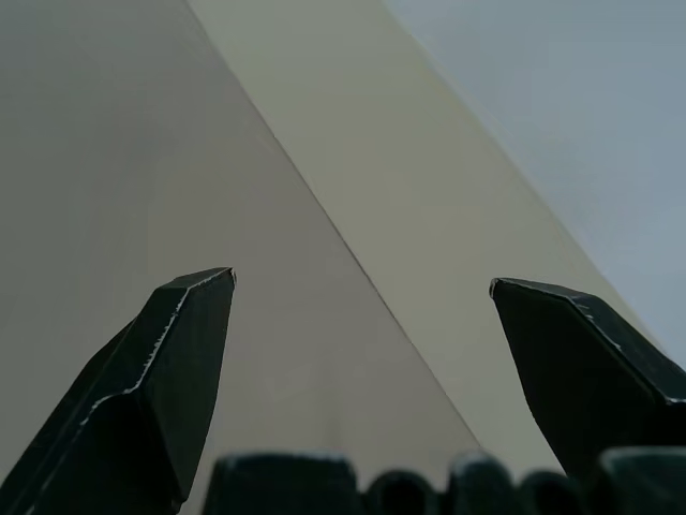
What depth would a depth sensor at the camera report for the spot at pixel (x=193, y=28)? 40.1 cm
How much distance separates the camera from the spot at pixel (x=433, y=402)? 29.2 cm
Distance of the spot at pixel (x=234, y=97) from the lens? 37.0 cm
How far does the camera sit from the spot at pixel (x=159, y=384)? 6.1 cm
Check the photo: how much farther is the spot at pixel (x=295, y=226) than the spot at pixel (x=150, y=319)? 25.0 cm
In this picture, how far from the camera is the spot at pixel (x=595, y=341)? 6.6 cm
